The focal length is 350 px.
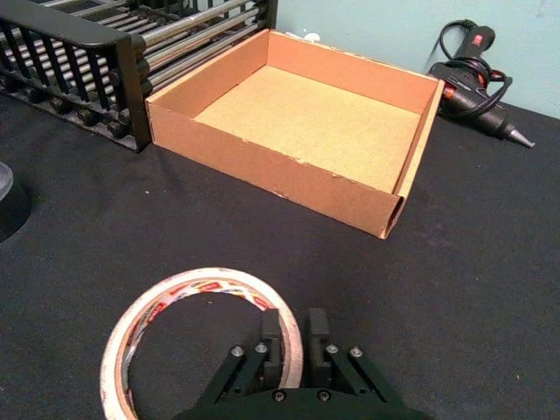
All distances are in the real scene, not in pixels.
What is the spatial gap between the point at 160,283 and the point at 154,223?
53 mm

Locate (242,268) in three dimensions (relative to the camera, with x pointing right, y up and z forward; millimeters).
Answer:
(-24, -32, 208)

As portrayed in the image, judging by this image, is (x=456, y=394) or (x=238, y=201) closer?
(x=456, y=394)

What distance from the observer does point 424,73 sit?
44.0 centimetres

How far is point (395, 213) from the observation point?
0.723ft

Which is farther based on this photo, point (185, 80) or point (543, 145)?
point (543, 145)

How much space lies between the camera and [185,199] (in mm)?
243

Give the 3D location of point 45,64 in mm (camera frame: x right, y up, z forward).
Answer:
(-230, 147, 332)

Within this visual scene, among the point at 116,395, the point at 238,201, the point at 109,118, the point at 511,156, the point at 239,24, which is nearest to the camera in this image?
the point at 116,395

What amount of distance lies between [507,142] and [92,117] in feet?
1.27

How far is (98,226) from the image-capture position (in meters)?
0.22

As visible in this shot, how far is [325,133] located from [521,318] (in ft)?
0.68

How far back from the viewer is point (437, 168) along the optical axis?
11.81 inches

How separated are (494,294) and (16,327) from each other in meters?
0.27

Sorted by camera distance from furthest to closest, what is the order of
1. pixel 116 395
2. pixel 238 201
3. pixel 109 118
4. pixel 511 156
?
pixel 511 156 > pixel 109 118 > pixel 238 201 > pixel 116 395

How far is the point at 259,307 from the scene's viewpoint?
0.19 metres

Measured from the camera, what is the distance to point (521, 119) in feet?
1.25

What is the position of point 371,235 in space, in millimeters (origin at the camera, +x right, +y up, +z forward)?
(61, -14, 236)

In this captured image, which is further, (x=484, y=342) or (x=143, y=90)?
(x=143, y=90)

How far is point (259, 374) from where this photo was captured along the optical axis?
0.477 ft

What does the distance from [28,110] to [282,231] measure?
10.01 inches

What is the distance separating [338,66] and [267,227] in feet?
0.77

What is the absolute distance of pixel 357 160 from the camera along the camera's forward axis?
0.969 ft
